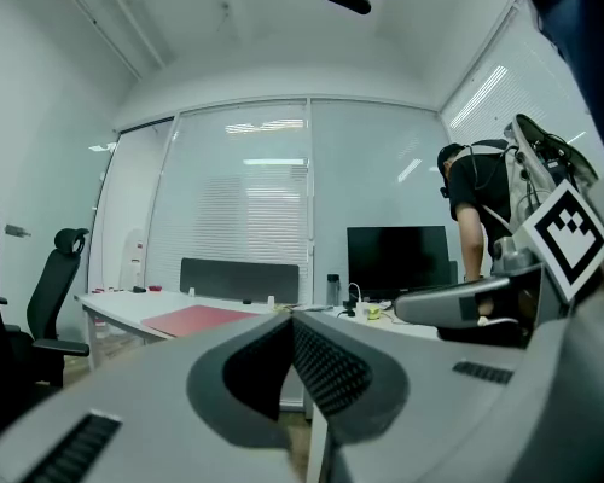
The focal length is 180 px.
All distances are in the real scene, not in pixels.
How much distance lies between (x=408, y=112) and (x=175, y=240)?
2.23m

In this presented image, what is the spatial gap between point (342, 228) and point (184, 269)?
109.0cm

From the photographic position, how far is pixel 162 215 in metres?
1.16

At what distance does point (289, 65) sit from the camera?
1.34 m

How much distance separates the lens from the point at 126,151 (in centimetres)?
134.8

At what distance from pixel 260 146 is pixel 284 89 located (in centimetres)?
65.2

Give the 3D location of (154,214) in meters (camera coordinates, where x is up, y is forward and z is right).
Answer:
(0.195, 1.163, -1.162)

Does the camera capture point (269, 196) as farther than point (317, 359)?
Yes

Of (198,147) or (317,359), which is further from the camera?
(198,147)

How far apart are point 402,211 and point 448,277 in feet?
1.70

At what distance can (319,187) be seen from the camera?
3.919 feet

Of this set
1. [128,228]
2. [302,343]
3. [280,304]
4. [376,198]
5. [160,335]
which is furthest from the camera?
[128,228]

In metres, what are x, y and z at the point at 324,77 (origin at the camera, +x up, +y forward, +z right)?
(1.528, 1.322, 0.237)

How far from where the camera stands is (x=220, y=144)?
49.10 inches

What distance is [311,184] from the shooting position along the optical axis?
1.19 m

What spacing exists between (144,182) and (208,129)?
83.4cm

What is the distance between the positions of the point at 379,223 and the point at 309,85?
137.4 cm

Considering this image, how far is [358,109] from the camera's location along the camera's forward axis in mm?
1289

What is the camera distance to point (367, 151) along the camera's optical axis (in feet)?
4.04

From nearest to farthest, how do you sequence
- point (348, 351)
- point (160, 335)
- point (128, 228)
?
point (348, 351) < point (160, 335) < point (128, 228)

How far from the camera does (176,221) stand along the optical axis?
1.16 meters

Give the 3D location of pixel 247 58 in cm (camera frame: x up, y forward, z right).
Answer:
(198.0, 135.6, -56.8)

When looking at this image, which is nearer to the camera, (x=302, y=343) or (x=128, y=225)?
(x=302, y=343)
